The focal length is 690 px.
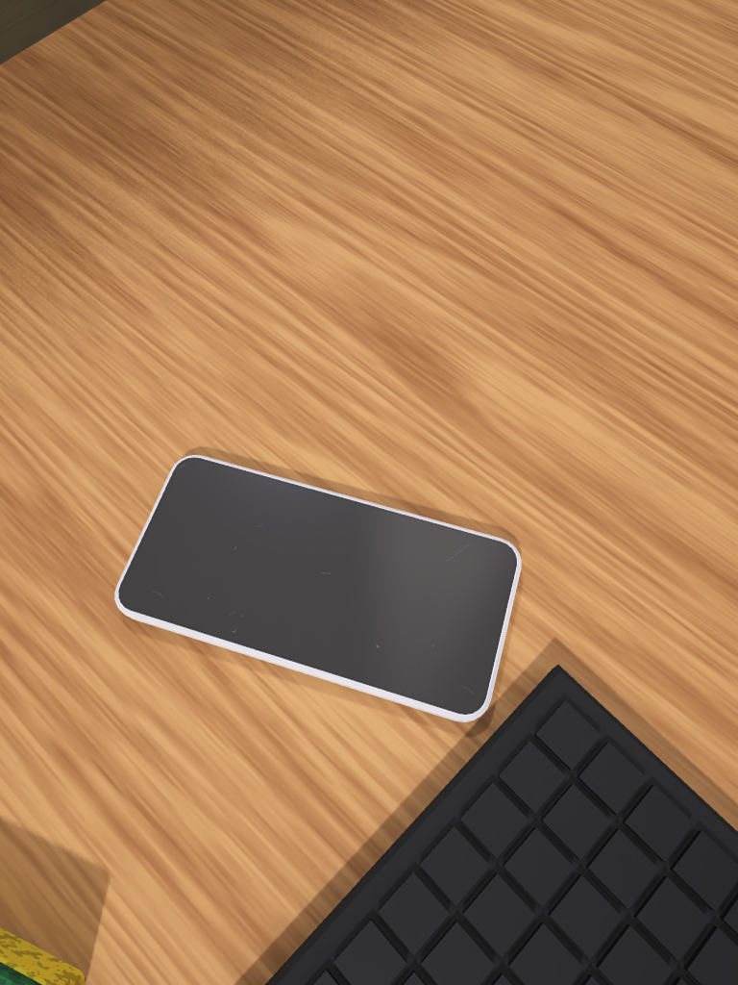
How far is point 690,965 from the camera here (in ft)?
0.690

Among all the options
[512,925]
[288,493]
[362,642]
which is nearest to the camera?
[512,925]

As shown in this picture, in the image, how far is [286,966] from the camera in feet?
0.707

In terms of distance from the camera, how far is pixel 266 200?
364mm

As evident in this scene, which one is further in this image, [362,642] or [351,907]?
[362,642]

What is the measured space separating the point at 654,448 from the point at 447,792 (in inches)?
6.65

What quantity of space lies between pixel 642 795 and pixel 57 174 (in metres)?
0.404

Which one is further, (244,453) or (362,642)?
(244,453)

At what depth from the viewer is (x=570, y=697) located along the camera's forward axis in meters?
0.246

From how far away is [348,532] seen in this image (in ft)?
0.914

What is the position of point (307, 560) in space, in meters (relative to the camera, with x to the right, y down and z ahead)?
(-0.024, 0.027, 0.274)

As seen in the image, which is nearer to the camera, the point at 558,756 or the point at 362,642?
the point at 558,756

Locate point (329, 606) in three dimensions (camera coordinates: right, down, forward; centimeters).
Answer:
(-1.5, 4.4, 26.6)

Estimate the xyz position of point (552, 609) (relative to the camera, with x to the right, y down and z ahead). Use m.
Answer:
(0.072, 0.046, 0.273)

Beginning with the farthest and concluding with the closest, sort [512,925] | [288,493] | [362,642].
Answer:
1. [288,493]
2. [362,642]
3. [512,925]

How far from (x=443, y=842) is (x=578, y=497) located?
0.145 metres

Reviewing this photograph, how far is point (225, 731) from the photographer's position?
0.256 m

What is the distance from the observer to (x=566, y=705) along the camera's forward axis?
24.2cm

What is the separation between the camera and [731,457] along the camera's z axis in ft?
0.979

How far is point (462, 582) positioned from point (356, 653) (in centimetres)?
4.9

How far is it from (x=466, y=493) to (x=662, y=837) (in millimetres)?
142

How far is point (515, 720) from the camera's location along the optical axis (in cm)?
24.3

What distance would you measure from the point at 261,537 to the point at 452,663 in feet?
0.294
